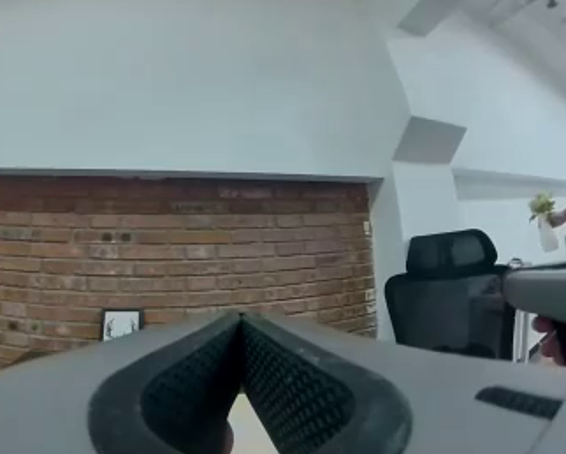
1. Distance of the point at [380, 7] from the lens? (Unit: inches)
The camera is 42.6 inches from the point at [380, 7].
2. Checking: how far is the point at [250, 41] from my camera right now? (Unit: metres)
Estimated at 0.952 metres.
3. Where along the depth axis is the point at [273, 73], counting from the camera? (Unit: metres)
About 0.972 metres.
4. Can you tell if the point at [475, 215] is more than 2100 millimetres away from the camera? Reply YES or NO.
NO
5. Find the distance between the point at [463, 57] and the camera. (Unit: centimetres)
Roughly 122.2 centimetres.
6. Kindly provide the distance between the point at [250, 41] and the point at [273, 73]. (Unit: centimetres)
Just about 18.5 centimetres.
